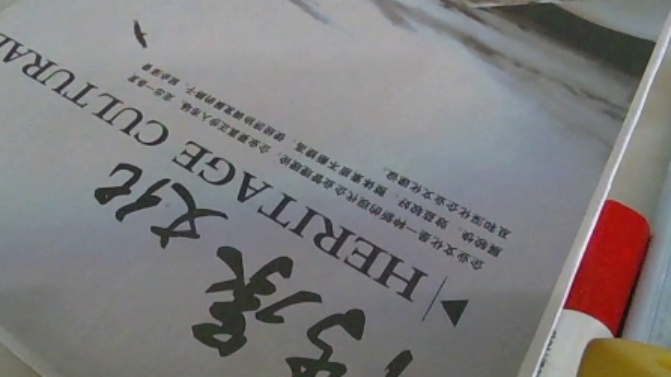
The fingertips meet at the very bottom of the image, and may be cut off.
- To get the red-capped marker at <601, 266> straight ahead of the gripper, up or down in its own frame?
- Down.
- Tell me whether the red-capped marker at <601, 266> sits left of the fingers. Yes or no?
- No.
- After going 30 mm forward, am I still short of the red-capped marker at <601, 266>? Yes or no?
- Yes.
